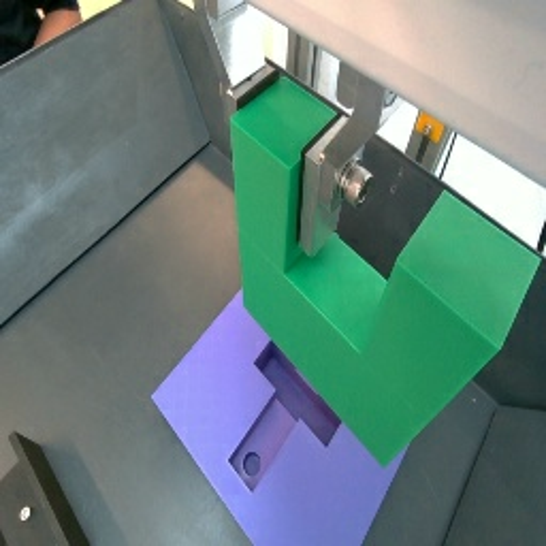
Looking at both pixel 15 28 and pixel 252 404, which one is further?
pixel 15 28

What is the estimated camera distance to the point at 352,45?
0.073 metres

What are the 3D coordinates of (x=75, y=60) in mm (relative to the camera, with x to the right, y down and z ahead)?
(-284, -237, 490)

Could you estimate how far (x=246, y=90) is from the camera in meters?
0.128

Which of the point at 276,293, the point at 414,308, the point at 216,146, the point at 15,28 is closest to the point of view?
the point at 414,308

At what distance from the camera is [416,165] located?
376 mm

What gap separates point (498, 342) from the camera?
85 mm

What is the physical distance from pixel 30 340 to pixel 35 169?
0.179 metres

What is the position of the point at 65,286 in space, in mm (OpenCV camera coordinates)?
(-293, 15, 480)

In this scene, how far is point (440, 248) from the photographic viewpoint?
0.322ft

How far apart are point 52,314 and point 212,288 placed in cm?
22.4

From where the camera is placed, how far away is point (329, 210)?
12.1 cm

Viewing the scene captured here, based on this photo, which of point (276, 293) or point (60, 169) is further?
point (60, 169)

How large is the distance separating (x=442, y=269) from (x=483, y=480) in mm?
369

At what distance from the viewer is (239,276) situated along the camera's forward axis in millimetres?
489

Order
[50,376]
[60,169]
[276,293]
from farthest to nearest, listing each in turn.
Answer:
[60,169] > [50,376] > [276,293]

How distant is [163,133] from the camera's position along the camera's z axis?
0.559m

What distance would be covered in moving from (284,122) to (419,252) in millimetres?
60

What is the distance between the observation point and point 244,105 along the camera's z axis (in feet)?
0.423

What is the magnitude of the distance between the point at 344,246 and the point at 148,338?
0.358 metres

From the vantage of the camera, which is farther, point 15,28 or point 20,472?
point 15,28

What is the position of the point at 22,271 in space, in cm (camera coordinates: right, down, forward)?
(-34.1, -0.1, 46.0)

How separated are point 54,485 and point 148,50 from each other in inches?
19.07
